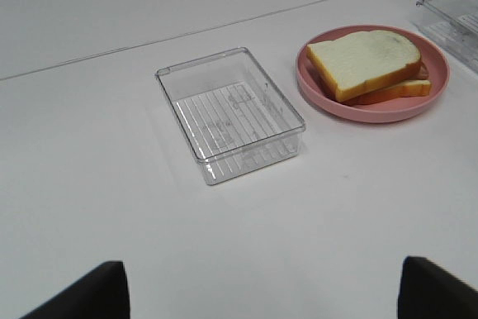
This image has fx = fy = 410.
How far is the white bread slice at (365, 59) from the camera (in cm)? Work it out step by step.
Physical size ~ 13.4 cm
Edge pixels: (321, 75), (411, 43)
Apparent size = sqrt((411 - 321)**2 + (75 - 43)**2) = 96 px
Distance from the camera = focal length * physical size / apparent size = 410 * 13.4 / 96 = 57.2 cm
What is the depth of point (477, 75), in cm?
59.9
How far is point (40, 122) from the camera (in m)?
0.56
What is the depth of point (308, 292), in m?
0.38
